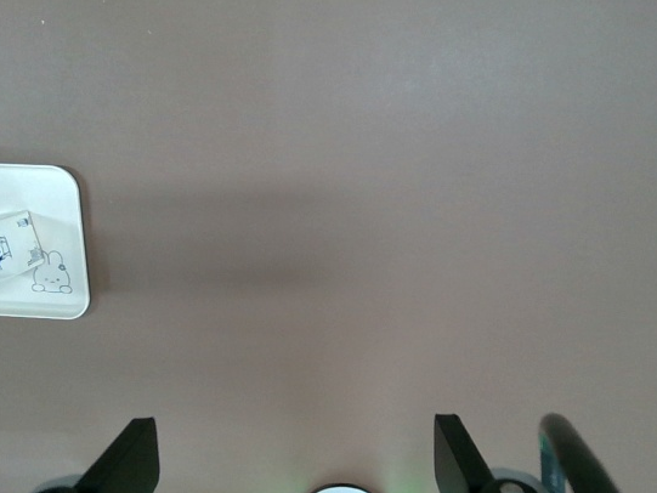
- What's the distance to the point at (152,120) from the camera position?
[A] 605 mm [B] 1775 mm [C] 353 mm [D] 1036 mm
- A
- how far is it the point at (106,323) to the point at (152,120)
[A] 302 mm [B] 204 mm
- A
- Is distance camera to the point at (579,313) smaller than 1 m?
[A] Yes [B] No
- A
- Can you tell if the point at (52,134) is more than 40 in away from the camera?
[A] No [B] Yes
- A
